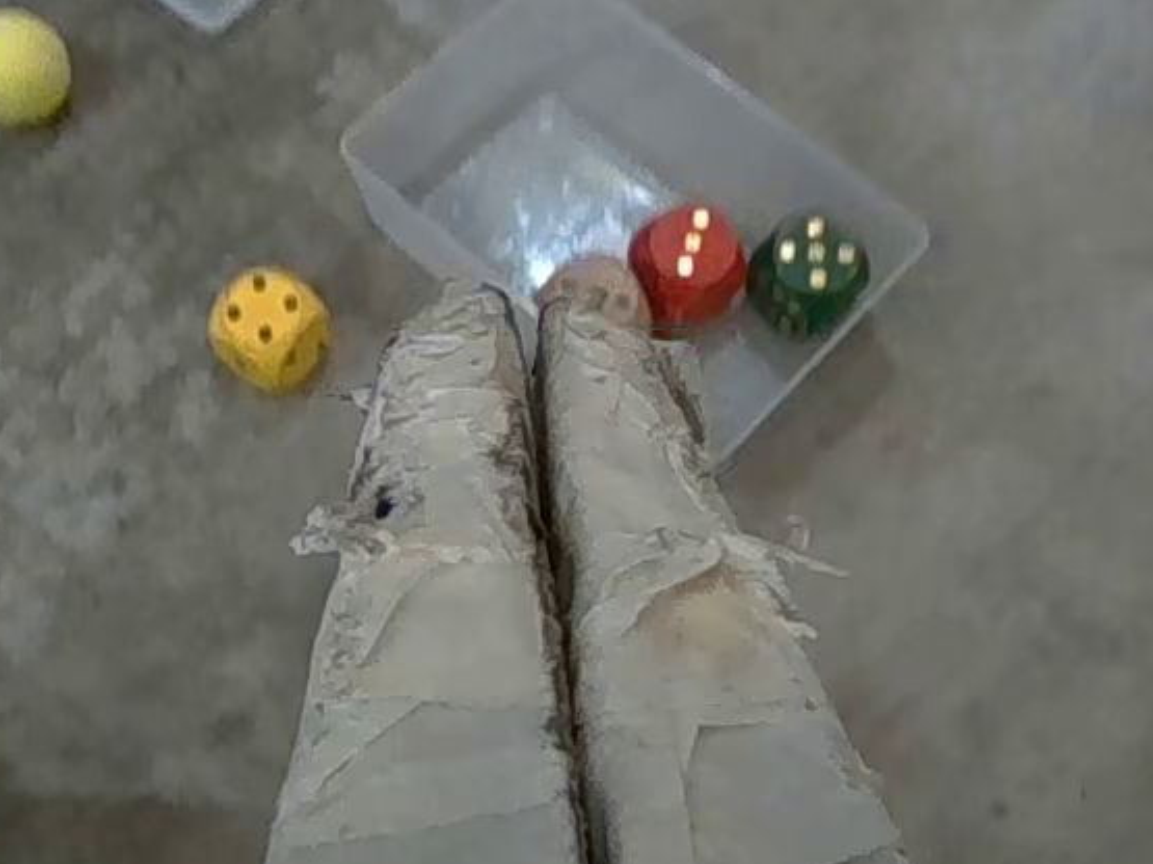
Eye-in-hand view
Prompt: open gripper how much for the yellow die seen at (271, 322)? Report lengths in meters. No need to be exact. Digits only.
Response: 0.06

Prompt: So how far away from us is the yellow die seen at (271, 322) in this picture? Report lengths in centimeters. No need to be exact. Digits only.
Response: 71

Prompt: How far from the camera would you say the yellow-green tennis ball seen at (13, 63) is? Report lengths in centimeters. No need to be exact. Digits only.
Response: 78

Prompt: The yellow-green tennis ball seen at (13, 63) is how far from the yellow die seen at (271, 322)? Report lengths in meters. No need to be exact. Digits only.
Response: 0.23

